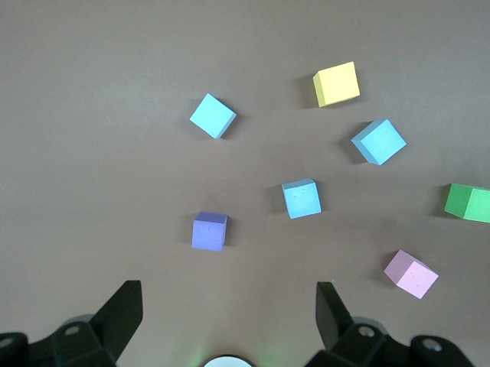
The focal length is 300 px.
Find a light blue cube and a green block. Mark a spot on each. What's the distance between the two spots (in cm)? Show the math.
Light blue cube: pixel (378, 141), depth ~ 54.0 cm
Green block: pixel (468, 202), depth ~ 55.0 cm
Difference in the image plane ~ 20.7 cm
Depth difference = 55.0 - 54.0 = 1.0 cm
Total distance = sqrt(difference in the image plane**2 + depth difference**2) = sqrt(20.7**2 + 1.0**2) = 20.7 cm
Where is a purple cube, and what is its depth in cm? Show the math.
Location: (210, 225)
Edges: (206, 249), (211, 212)
Size in the image = sqrt((211 - 206)**2 + (249 - 212)**2) = 37 px
Real size ~ 7.9 cm
Distance = focal length * real size / size in the image = 300 * 7.9 / 37 = 64.1 cm
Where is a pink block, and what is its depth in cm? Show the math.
Location: (409, 273)
Edges: (401, 286), (419, 261)
Size in the image = sqrt((419 - 401)**2 + (286 - 261)**2) = 31 px
Real size ~ 6.2 cm
Distance = focal length * real size / size in the image = 300 * 6.2 / 31 = 60.0 cm
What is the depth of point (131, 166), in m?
0.632
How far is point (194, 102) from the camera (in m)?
0.602
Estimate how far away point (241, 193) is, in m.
0.632
